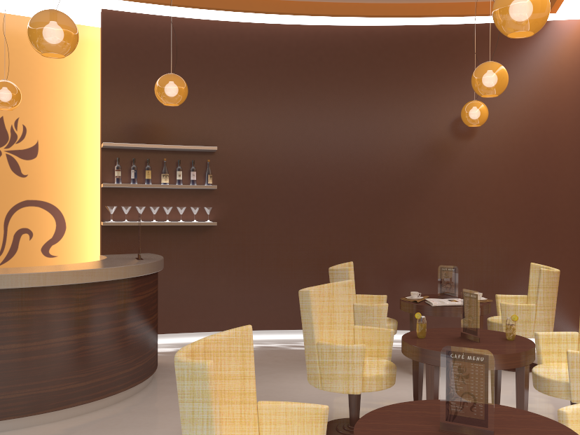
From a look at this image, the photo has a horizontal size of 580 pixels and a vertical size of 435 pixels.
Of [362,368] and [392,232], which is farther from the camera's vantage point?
[392,232]

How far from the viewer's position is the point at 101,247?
7076mm

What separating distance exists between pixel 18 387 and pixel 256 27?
16.0 ft

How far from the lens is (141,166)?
721 centimetres

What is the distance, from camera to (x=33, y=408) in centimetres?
445

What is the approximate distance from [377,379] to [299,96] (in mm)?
4298

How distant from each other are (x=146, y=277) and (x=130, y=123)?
2.49 meters

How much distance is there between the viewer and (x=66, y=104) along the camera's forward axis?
25.0 ft

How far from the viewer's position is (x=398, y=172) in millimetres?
7495

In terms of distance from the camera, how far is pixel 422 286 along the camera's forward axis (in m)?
7.47

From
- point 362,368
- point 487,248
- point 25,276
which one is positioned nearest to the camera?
point 362,368

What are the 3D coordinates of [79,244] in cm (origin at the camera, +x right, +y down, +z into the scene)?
(-257, 33, 770)

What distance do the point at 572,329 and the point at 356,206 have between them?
115 inches

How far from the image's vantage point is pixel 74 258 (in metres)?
7.68

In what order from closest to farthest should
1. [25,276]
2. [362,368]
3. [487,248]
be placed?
1. [362,368]
2. [25,276]
3. [487,248]

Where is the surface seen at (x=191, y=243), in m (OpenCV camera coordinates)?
(-1.16, 0.31, 7.37)

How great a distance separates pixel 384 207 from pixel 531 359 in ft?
12.5

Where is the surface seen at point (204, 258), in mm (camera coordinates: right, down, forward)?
(-1007, 482, 7408)

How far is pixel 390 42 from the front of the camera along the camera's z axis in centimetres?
749

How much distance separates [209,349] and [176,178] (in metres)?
4.73

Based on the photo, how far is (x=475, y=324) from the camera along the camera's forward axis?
4087mm

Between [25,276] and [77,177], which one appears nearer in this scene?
[25,276]
